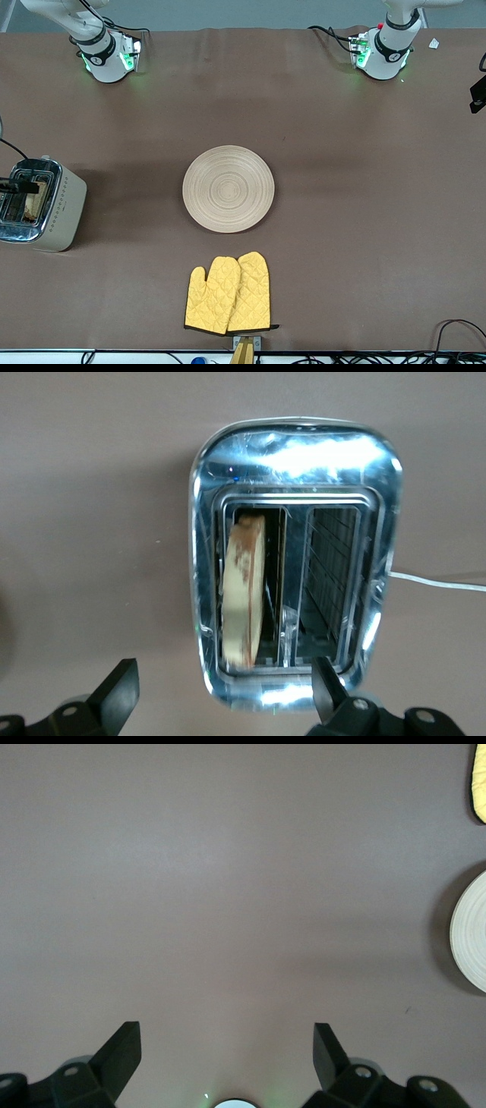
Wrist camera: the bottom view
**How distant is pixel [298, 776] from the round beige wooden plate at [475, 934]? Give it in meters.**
0.485 m

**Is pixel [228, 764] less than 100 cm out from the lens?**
Yes

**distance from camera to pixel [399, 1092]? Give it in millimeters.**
101 mm

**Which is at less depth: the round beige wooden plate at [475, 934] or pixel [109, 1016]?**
The round beige wooden plate at [475, 934]

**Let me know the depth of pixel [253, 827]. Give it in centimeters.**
61.3 cm

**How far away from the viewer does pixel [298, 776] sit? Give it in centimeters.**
59.3 cm

